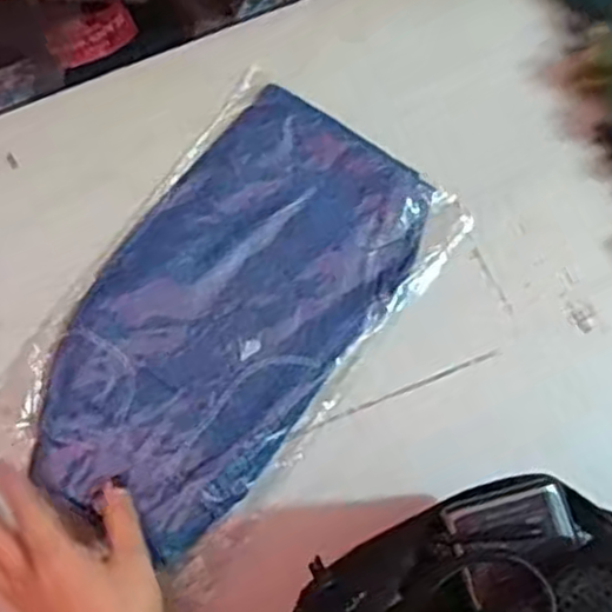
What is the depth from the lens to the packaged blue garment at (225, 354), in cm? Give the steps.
Opposite edges: (372, 144), (58, 508)
Real span parallel to the image plane ~ 31.6 cm
Apparent span = sqrt((372 - 58)**2 + (508 - 144)**2) = 481 px
Focal length ~ 870 px
Distance from the camera = focal length * real span / apparent span = 870 * 31.6 / 481 = 57.2 cm
